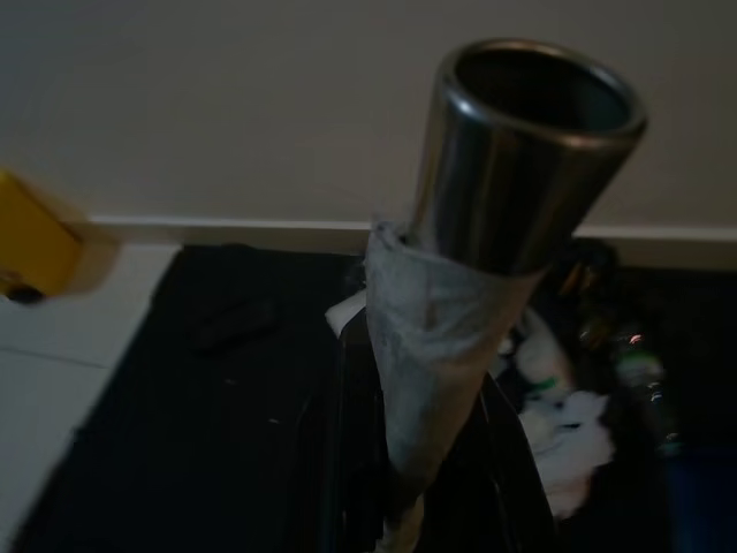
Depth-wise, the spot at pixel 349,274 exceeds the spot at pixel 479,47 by seventy-two centimetres.
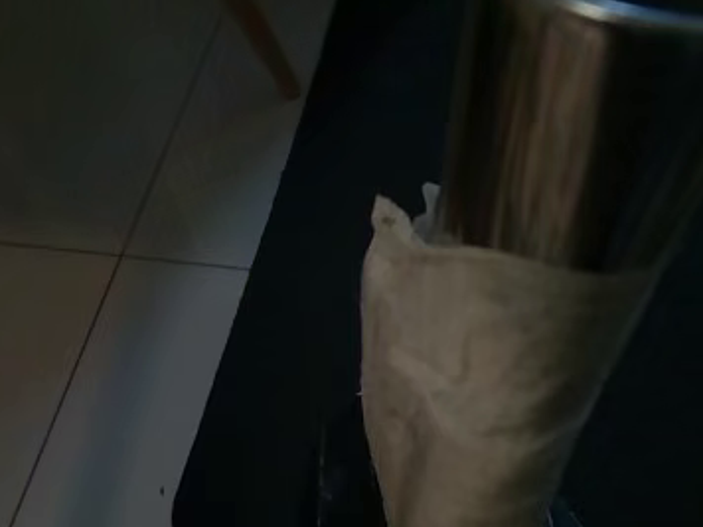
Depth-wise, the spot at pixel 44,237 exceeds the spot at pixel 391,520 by eighty-three centimetres.
